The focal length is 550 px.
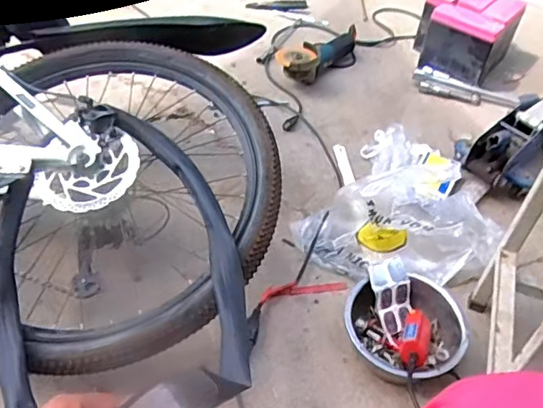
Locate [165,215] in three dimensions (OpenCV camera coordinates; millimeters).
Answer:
(-183, 19, 961)

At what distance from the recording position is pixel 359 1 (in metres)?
1.76

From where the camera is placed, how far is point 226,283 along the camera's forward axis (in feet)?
2.44

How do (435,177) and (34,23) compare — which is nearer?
(435,177)

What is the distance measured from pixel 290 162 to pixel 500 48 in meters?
0.70

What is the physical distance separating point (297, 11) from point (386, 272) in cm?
103.8

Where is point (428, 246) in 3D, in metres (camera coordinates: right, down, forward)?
(0.279, 0.076, 0.972)

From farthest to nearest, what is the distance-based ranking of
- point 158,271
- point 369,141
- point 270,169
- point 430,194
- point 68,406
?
point 369,141, point 430,194, point 158,271, point 270,169, point 68,406

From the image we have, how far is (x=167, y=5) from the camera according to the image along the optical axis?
1.74 metres

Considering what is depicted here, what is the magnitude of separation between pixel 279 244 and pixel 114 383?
0.36m

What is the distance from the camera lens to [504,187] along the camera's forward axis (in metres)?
1.10

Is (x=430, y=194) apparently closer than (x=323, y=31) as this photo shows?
Yes

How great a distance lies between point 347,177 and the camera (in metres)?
1.15

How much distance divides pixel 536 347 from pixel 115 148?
0.65 metres

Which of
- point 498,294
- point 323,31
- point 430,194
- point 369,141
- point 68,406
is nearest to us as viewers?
point 68,406

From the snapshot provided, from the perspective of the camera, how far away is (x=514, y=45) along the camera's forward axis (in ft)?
5.74

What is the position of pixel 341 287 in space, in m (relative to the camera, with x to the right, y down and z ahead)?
(0.120, 0.144, 0.947)

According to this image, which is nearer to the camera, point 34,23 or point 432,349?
point 432,349

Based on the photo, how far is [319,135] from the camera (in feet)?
4.10

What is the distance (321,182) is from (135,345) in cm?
53.3

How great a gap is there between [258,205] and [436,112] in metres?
0.70

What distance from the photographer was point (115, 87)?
1321 millimetres

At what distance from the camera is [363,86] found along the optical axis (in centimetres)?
140.7
